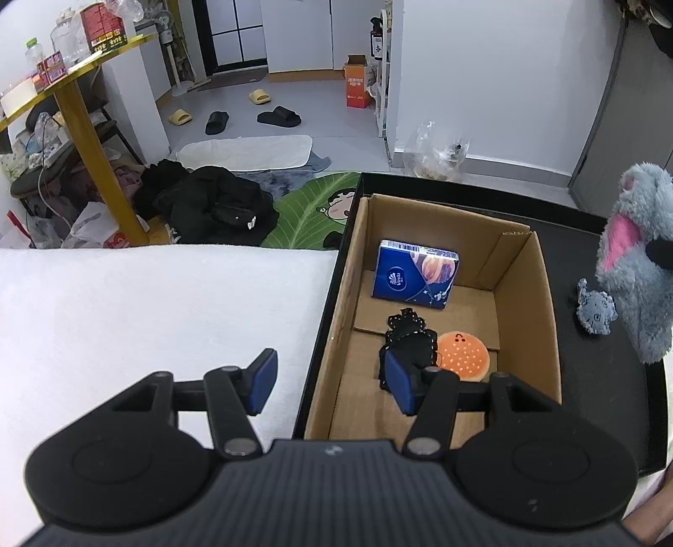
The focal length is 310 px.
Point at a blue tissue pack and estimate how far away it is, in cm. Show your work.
Position in the image: (414, 274)
Edge pixels: (376, 267), (453, 281)
Size in pixels = sqrt((453 - 376)^2 + (281 - 267)^2) = 78 px
Real size: about 7.0 cm
Depth = focal length * real size / size in pixels = 310 * 7.0 / 78 = 27.8 cm
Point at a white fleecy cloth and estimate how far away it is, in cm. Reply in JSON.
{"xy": [281, 150], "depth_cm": 129.1}
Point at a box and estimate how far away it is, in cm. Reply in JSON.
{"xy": [358, 75], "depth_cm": 142.2}
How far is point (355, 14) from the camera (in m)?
1.504
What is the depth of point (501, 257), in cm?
25.4
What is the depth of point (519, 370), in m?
0.210
